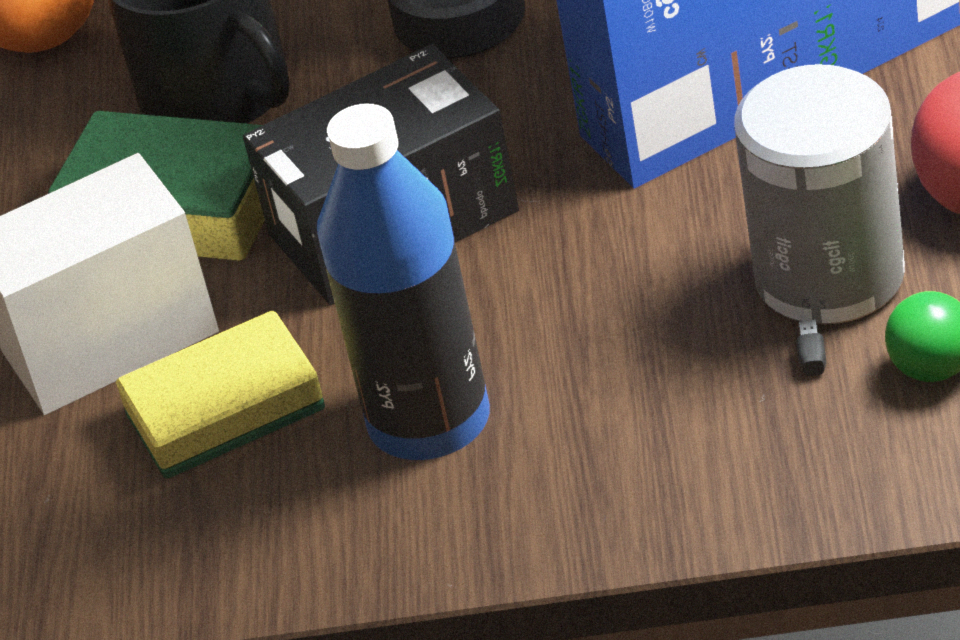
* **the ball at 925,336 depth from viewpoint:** 1.53 metres.
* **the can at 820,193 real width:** 0.07 metres.
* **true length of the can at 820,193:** 0.13 metres.
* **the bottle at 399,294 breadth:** 0.06 metres.
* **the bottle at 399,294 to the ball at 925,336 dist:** 0.25 metres.
